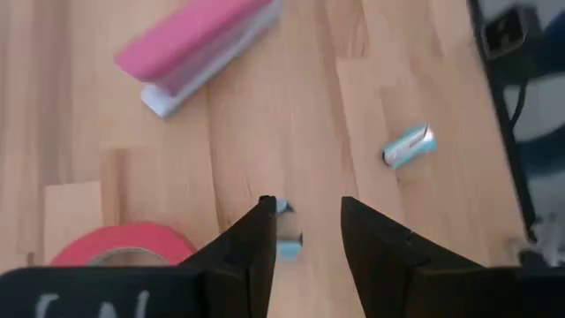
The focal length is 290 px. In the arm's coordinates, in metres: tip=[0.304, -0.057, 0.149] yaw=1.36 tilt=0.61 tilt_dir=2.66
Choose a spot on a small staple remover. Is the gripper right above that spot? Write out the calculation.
Small staple remover: pixel (289, 251)
Spot straight below the gripper: (265, 222)
Gap right in the image ≈ 0.016 m
Gap up in the image ≈ -0.024 m
Image right, in the arm's axes = (cos(yaw), sin(yaw)) = (cos(1.36), sin(1.36)) = (0.209, 0.978)
Image up, in the arm's axes = (-sin(yaw), cos(yaw)) = (-0.978, 0.209)
Move = gap right × image right + gap up × image up = 0.016 × (0.209, 0.978) + (-0.024) × (-0.978, 0.209) = (0.027, 0.011) m
Goal = tip + move = (0.304, -0.057) + (0.027, 0.011) = (0.331, -0.046) m
Distance to move = √(0.027² + 0.011²) = 0.029 m
Lined up (within 0.02 m)? 0.029 ≥ 0.02, so no
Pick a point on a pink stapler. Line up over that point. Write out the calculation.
Pink stapler: pixel (196, 50)
Spot straight below the gripper: (265, 222)
Gap right in the image ≈ -0.062 m
Gap up in the image ≈ 0.124 m
Image right, in the arm's axes = (cos(yaw), sin(yaw)) = (cos(1.36), sin(1.36)) = (0.209, 0.978)
Image up, in the arm's axes = (-sin(yaw), cos(yaw)) = (-0.978, 0.209)
Move = gap right × image right + gap up × image up = -0.062 × (0.209, 0.978) + 0.124 × (-0.978, 0.209) = (-0.134, -0.035) m
Goal = tip + move = (0.304, -0.057) + (-0.134, -0.035) = (0.170, -0.092) m
Distance to move = √((-0.134)² + (-0.035)²) = 0.138 m
Lined up to begin with (within 0.02 m)? 0.138 ≥ 0.02, so no
